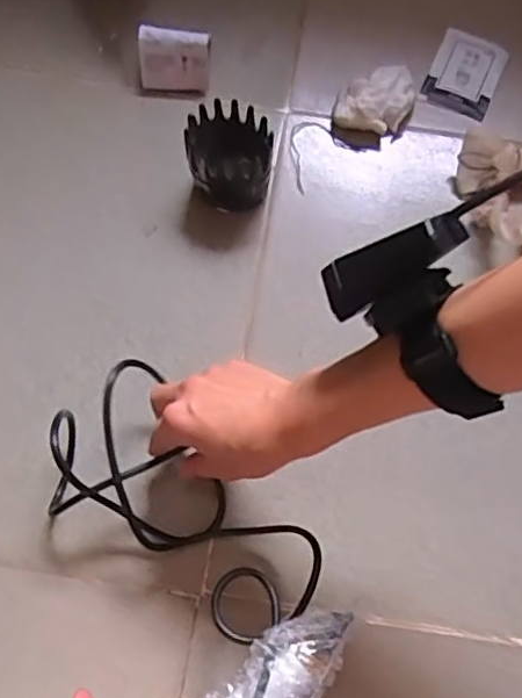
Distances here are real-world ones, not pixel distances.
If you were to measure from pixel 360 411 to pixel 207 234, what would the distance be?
256 millimetres

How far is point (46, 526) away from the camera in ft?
1.63

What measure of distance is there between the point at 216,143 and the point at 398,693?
1.394 ft

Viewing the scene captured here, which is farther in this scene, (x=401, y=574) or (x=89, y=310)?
(x=89, y=310)

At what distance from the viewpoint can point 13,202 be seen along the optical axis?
1.917 feet

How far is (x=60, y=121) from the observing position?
610mm

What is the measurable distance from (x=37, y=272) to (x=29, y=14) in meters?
0.23

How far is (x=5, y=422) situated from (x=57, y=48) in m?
0.32

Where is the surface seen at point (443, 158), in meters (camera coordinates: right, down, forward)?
(0.153, -0.158, 0.591)

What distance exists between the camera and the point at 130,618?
47.9 centimetres

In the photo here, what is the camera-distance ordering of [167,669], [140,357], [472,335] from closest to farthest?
[472,335] → [167,669] → [140,357]

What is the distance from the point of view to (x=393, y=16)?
40.27 inches

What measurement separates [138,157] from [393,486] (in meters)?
0.34

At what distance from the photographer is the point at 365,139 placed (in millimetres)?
593

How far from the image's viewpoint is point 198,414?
0.41 m

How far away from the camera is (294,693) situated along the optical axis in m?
0.40

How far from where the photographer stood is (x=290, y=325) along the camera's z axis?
0.55 meters

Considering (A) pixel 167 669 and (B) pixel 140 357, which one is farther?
(B) pixel 140 357

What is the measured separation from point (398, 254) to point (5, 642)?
374mm

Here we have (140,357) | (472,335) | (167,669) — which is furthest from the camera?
(140,357)

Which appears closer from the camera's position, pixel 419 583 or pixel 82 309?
pixel 419 583

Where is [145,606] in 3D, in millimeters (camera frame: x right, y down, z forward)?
(-81, 180, 481)

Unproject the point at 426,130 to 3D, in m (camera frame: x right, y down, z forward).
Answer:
(0.140, -0.183, 0.600)
